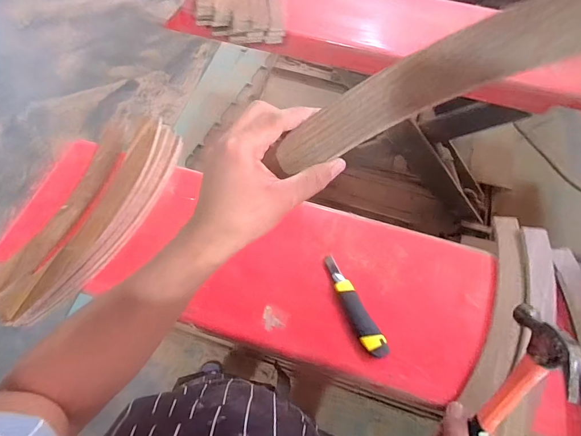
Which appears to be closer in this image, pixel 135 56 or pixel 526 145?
pixel 526 145

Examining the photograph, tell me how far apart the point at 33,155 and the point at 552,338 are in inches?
93.26

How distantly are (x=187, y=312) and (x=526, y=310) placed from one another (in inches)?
19.34

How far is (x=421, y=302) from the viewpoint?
0.632 meters

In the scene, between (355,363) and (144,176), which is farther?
(144,176)

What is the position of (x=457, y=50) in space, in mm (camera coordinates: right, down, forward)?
(126, -127, 260)

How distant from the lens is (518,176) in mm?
1920

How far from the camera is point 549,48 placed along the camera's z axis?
9.27 inches

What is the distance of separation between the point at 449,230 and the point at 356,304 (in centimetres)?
125.1

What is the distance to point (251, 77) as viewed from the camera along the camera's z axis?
2185mm

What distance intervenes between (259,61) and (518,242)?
6.418 feet

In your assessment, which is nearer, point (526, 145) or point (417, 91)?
point (417, 91)

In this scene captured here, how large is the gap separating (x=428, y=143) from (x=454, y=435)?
1147 millimetres

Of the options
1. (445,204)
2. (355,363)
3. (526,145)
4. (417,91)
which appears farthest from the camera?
(526,145)

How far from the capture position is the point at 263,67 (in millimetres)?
2190

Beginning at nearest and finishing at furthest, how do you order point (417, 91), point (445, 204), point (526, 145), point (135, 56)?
1. point (417, 91)
2. point (445, 204)
3. point (526, 145)
4. point (135, 56)

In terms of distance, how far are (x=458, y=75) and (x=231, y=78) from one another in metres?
2.133

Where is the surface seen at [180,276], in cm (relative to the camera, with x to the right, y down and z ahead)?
(-10.0, 5.4, 30.7)

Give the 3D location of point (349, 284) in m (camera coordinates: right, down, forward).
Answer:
(0.108, 0.122, 0.627)

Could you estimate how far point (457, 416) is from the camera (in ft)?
1.239

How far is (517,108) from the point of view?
3.450ft

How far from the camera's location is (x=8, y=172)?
1.868 m

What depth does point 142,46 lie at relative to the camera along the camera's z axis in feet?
7.613
